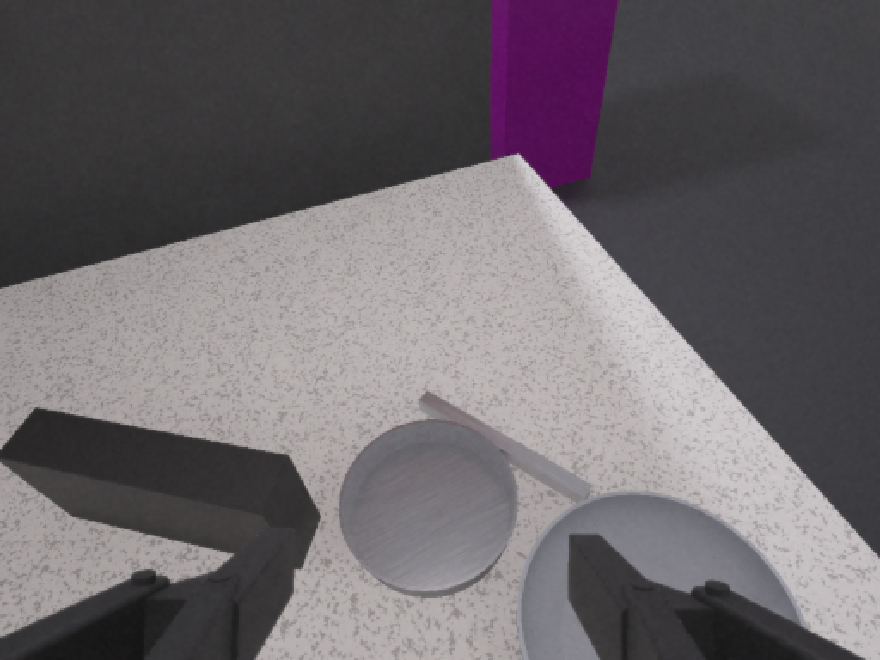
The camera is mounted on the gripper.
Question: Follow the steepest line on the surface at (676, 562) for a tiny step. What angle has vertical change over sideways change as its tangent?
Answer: 36°.

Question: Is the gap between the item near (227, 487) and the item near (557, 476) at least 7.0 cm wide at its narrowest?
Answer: Yes.

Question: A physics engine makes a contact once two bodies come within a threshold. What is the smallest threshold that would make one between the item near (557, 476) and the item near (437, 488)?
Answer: 0.5 cm.

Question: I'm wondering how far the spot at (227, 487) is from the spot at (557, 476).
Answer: 21.7 cm.

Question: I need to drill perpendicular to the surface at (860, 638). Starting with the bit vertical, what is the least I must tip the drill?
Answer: 0°.

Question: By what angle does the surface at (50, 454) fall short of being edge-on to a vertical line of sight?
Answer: 90°.

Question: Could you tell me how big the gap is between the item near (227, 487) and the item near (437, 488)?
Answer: 1.8 cm.

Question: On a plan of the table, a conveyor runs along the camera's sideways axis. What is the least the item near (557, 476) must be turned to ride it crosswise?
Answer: 50°.

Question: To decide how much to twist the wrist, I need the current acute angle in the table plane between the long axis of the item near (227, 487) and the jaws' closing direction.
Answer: 12°.

